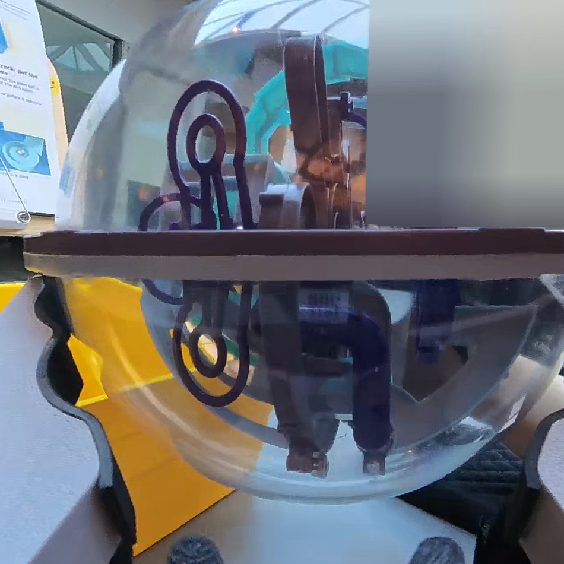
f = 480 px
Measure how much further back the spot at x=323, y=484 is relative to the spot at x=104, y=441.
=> 3.0 cm
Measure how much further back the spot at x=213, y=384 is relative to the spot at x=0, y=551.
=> 3.7 cm
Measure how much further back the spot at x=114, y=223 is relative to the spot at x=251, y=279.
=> 3.0 cm
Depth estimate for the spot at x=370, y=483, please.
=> 10.7 cm
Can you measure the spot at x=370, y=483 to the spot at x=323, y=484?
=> 1.1 cm
